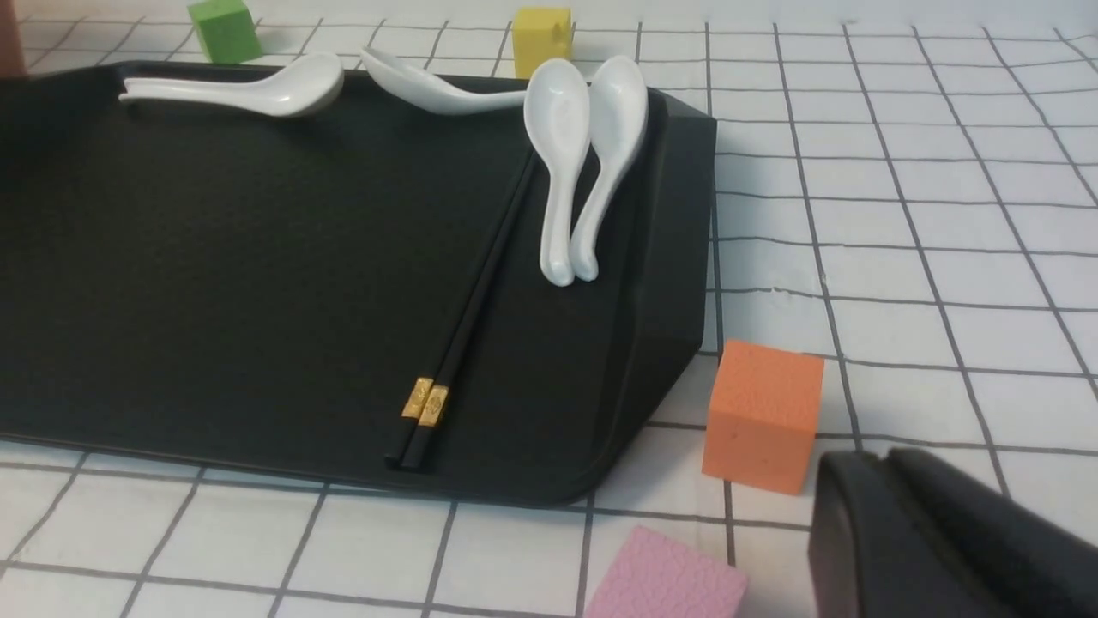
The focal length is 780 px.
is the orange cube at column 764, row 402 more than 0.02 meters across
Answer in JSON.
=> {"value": true}
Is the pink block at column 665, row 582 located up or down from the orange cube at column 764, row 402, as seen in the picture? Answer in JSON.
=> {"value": "down"}
